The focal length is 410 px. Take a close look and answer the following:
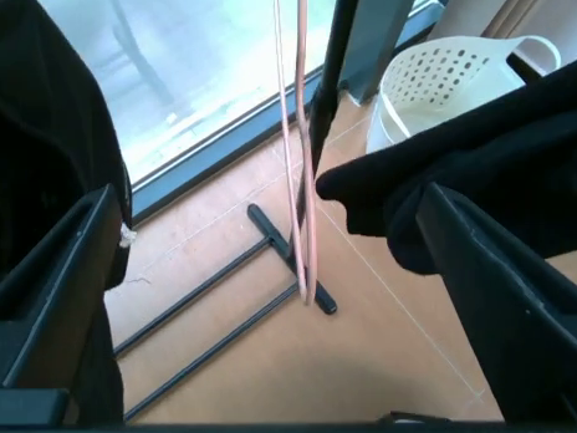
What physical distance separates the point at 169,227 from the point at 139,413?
0.538m

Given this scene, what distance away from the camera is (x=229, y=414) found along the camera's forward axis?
1.076 m

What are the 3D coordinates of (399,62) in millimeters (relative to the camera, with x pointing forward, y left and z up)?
(1179, -309, 433)

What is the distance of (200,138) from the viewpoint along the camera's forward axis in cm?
129.9

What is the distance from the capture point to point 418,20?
1.546 metres

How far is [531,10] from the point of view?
1182mm

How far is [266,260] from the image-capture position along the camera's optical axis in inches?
47.83

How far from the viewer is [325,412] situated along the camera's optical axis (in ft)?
3.540

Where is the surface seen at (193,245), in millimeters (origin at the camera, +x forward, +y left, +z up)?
(1230, 295, -90)

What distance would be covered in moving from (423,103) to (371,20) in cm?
34.3

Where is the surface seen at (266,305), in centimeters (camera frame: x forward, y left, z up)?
(116.1, 6.5, -25.3)

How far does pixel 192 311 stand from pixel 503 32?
1.189 meters

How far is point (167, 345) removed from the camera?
3.721 feet

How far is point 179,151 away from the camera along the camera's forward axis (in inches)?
50.42

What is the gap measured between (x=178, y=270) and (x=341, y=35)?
952 millimetres

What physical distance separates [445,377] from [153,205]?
37.91 inches

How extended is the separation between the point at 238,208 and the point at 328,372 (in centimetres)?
54.4

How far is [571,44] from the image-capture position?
1.358m
